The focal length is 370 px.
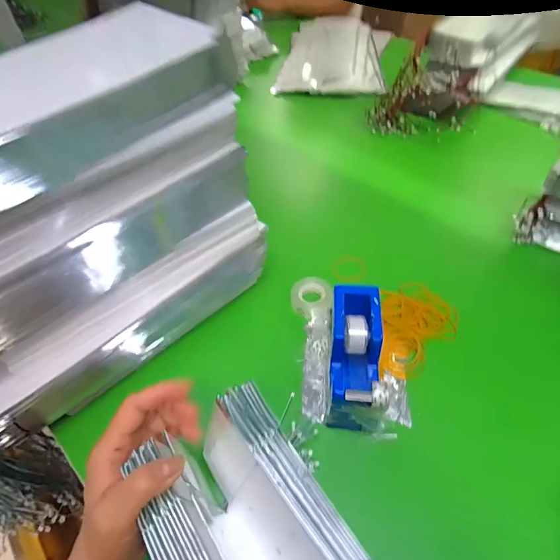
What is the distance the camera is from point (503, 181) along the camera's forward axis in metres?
0.597

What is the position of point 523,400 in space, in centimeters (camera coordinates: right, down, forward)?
(32.1, 15.9, 49.0)

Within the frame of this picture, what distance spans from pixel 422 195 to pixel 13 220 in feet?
2.062

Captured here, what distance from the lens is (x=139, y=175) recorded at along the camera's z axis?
0.292m

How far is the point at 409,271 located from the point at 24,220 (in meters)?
0.591

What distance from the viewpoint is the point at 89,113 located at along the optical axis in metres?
0.244

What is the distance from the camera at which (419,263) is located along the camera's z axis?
26.32 inches

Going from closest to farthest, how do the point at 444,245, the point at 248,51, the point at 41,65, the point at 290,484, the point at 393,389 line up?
the point at 290,484 → the point at 41,65 → the point at 393,389 → the point at 444,245 → the point at 248,51

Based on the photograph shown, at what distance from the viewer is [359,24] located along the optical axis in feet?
3.099

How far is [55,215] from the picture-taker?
0.264 metres

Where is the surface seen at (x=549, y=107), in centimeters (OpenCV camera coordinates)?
(52.0, -33.3, 71.8)

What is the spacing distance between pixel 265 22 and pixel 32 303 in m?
1.105

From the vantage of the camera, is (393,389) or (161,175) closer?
(161,175)

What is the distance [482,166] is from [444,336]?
1.153 ft

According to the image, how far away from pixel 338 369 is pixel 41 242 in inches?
11.11

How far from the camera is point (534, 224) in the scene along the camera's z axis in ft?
1.587

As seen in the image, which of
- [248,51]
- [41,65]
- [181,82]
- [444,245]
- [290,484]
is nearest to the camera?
[290,484]

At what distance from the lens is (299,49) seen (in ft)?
2.959

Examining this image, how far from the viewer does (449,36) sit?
0.663 m

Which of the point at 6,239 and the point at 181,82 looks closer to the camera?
the point at 6,239

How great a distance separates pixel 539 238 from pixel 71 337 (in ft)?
1.924

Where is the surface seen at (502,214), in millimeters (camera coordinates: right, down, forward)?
(353, -103, 591)

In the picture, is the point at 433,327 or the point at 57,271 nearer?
the point at 57,271
